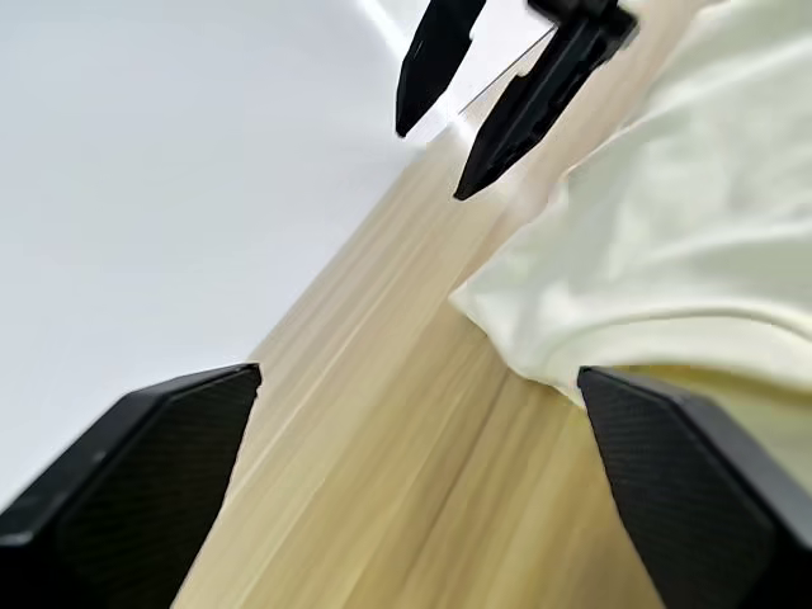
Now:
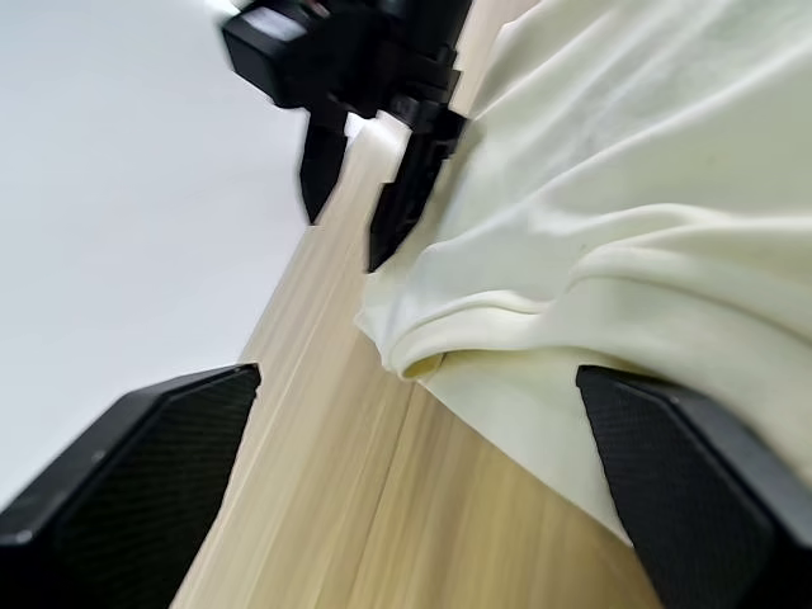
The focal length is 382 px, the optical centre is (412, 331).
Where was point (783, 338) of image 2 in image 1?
out of view
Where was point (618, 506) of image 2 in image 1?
on the gripper
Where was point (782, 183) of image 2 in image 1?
out of view
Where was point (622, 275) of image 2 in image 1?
out of view
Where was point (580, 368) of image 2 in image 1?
on the gripper
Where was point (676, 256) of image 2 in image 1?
out of view
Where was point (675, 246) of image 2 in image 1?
out of view
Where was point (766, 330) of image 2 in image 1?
out of view
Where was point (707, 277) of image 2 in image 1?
out of view
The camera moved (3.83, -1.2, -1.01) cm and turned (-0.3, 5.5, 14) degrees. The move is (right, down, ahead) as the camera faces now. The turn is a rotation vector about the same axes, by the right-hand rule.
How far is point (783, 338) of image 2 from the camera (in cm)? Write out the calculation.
Match in image 1: out of view, so can't triangulate
Depth ≈ 6.9 cm
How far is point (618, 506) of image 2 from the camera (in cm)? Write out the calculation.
Match in image 1: it moves with the camera, so can't triangulate
Depth ≈ 7.9 cm
